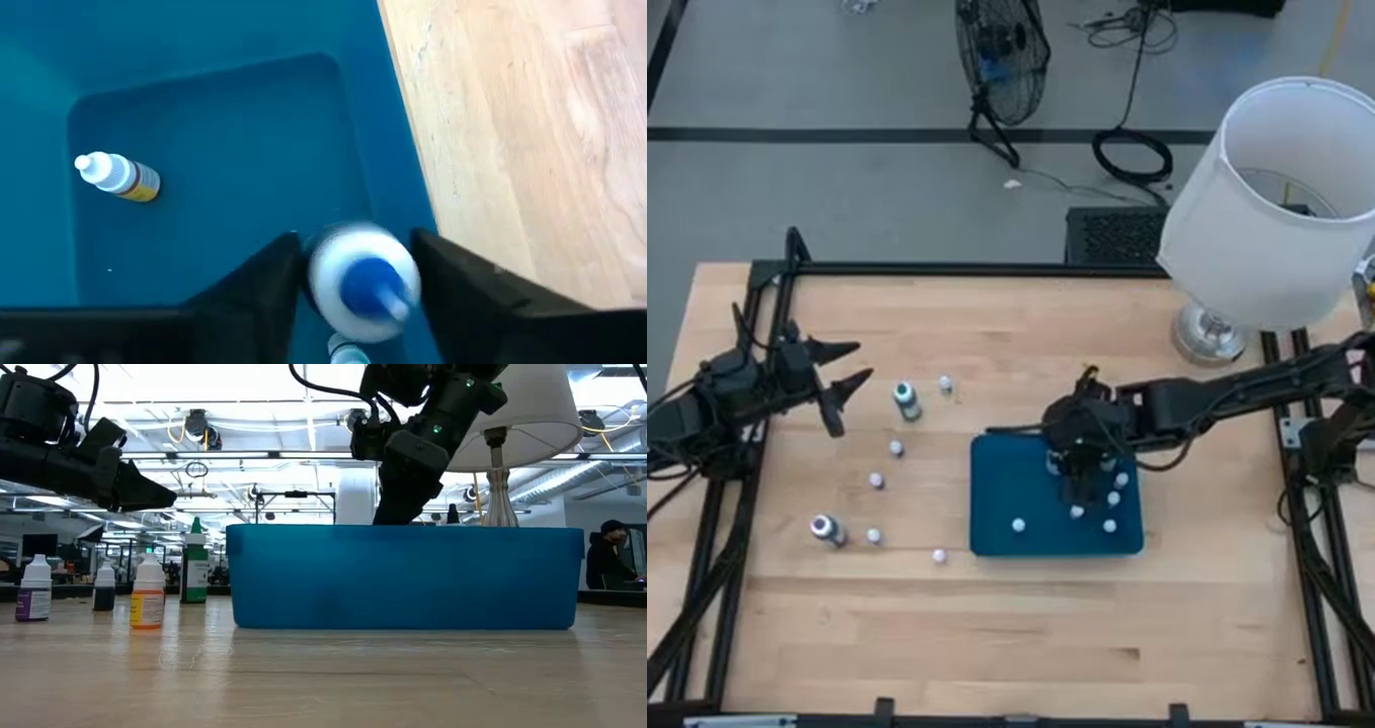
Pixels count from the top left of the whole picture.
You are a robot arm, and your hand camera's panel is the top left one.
**Question:** How far must the arm move sideways so the gripper is aligned with the white shoulder at x=328, y=265?
**Answer:** left: 0.01 m

**Question:** State the distance between the gripper fingertips and the blue-capped bottle at x=363, y=281.
A) 0.11 m
B) 0.06 m
C) 0.03 m
**Answer:** C

